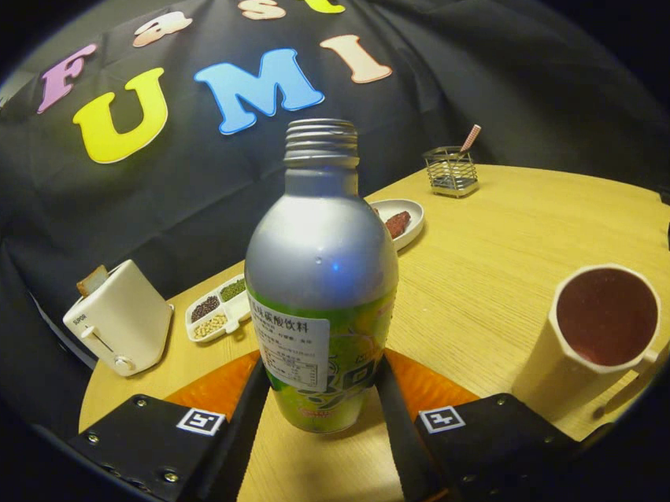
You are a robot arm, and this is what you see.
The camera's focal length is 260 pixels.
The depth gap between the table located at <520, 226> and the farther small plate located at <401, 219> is 4.3 in.
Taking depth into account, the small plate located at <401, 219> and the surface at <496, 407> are 15.8 in apart.
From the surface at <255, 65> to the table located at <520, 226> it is 30.4 in.
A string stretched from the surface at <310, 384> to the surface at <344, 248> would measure 2.9 in.
